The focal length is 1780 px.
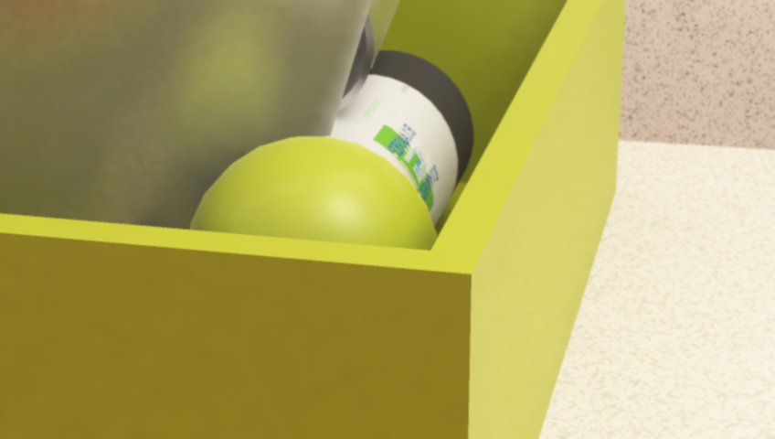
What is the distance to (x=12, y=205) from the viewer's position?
1.803 ft

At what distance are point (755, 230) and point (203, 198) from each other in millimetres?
345

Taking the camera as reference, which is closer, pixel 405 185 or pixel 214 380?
pixel 214 380

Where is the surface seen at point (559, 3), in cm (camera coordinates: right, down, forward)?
(7.9, -9.9, 81.1)

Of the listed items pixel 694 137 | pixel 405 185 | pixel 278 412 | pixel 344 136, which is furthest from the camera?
pixel 694 137

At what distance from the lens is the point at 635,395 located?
0.65 meters

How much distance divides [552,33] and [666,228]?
0.576 ft

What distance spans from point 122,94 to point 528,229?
0.424 ft

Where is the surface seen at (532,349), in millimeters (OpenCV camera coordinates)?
(47, 42, 578)

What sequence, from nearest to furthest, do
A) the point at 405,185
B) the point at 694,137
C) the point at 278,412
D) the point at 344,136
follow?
1. the point at 278,412
2. the point at 405,185
3. the point at 344,136
4. the point at 694,137

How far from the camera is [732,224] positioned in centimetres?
80.9

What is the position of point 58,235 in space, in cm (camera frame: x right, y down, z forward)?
(-8.7, 0.4, 46.7)

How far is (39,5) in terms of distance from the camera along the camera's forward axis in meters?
0.51

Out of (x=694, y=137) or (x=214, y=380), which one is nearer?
(x=214, y=380)

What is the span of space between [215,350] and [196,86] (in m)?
0.10

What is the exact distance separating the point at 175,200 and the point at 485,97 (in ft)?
1.00

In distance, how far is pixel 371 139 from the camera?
2.249ft

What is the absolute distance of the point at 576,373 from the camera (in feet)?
2.18

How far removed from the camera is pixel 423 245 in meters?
0.53

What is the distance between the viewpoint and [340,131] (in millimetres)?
683

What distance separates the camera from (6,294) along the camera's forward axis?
1.559 ft

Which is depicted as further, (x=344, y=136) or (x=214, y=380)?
(x=344, y=136)
